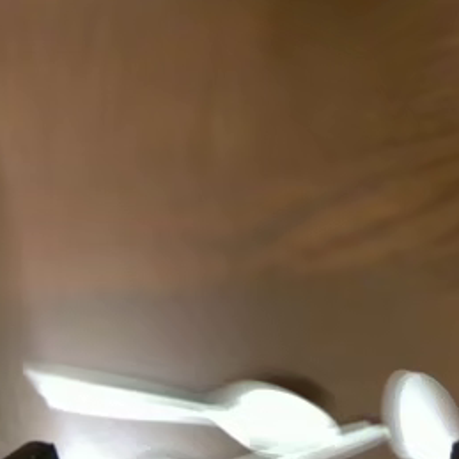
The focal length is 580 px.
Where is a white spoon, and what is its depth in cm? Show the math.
Position in the image: (279, 426)
Edge pixels: (27, 367), (339, 435)
Size in the image = √((339 − 27)² + (435 − 367)²) = 319 px
True size ≈ 18.5 cm
Depth = focal length × true size ÷ size in the image = 580 × 18.5 ÷ 319 = 33.6 cm
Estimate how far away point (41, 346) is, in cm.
31.9
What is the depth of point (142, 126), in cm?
30.9
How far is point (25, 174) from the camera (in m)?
0.305
